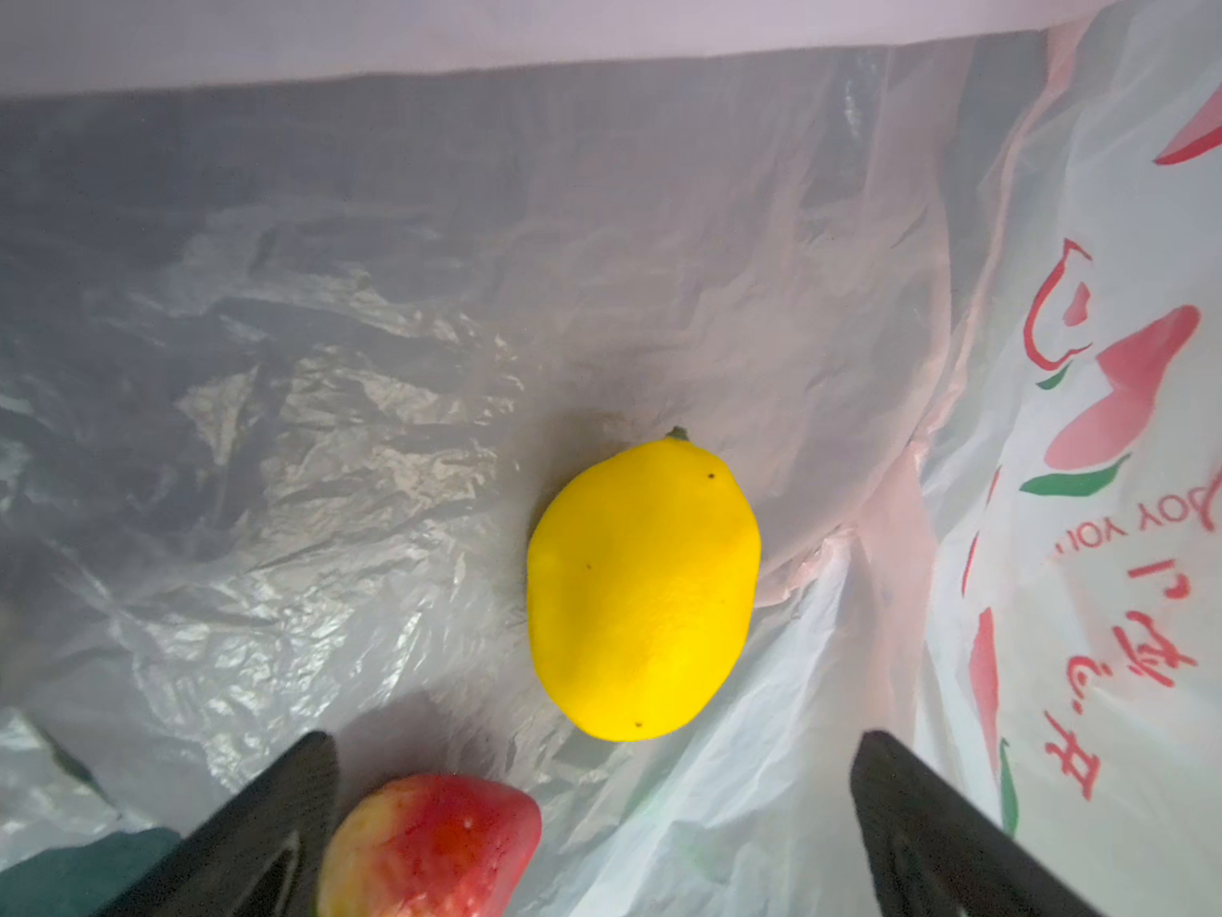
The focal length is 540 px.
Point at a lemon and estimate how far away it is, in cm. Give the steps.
Location: (643, 587)
Opposite edges: (588, 468), (699, 713)
Apparent size = √((699 - 588)² + (713 - 468)²) = 269 px
Real size ≈ 7.2 cm
Distance from the camera = focal length · real size / apparent size = 540 · 7.2 / 269 = 14.5 cm
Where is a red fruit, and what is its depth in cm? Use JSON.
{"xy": [425, 863], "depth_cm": 13.3}
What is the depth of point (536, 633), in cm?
14.5
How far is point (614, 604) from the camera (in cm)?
13.2
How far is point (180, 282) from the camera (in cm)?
9.1
